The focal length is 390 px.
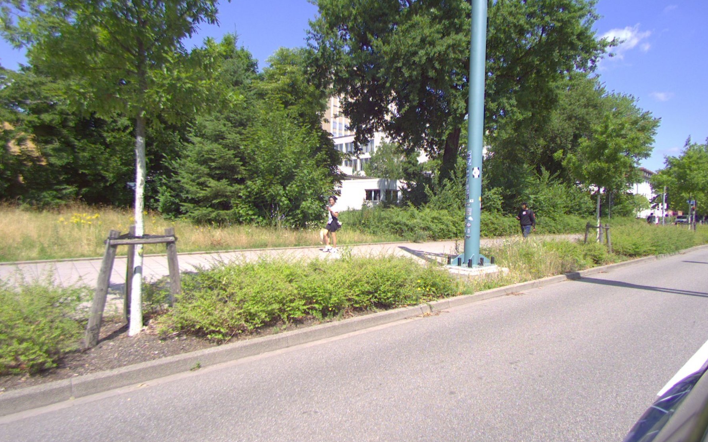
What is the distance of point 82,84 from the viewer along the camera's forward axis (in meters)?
4.05

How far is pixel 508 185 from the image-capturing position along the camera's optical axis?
22161 millimetres

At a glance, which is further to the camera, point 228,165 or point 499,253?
point 228,165

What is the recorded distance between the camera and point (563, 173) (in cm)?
3090

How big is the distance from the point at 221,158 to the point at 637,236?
15.4m

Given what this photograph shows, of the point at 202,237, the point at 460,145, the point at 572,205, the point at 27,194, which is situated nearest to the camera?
the point at 202,237

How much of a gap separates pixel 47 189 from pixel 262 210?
10353 mm

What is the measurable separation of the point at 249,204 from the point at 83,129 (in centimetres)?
1110

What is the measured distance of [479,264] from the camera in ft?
26.2

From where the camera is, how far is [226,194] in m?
15.1

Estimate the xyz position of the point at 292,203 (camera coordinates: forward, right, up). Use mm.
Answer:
(14974, -2345, 652)

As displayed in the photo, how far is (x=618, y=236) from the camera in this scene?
14.1 metres

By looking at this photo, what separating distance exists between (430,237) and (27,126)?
1865 cm

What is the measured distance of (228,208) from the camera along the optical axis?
52.1ft

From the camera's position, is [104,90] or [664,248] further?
[664,248]

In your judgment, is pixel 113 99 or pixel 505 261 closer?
pixel 113 99

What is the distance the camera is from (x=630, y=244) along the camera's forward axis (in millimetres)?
13347

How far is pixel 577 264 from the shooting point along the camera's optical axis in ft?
32.8

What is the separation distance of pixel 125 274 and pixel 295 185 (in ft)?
26.4

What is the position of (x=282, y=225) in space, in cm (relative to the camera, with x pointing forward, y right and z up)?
(1500, -274, -16)

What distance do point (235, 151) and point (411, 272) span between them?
9996 mm

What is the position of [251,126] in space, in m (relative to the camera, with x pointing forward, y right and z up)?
(16.20, -4.26, 3.80)

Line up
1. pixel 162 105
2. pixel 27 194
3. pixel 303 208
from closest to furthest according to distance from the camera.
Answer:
pixel 162 105
pixel 303 208
pixel 27 194
